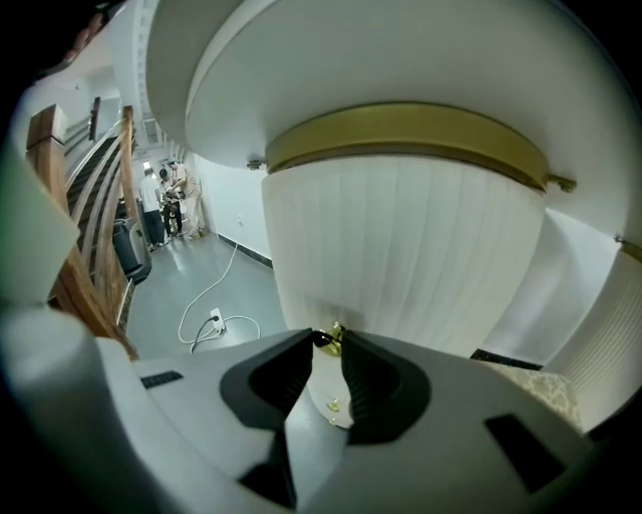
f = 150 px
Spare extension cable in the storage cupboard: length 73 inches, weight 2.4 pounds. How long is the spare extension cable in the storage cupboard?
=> 73 inches
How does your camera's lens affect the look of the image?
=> Strong fisheye distortion with dark corners.
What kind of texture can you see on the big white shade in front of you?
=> It has ribbed, roughly vertical flutes running down its surface.
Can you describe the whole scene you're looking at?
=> A large white shade with a gold-coloured rim fills much of the view, with your dark gripper fingers just below it. On the left there is a wooden railing beside some stairs, and a few people stand in the background. A white cord lies on the grey floor near a white wall.
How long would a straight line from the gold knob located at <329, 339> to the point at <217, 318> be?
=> roughly 38.1 inches
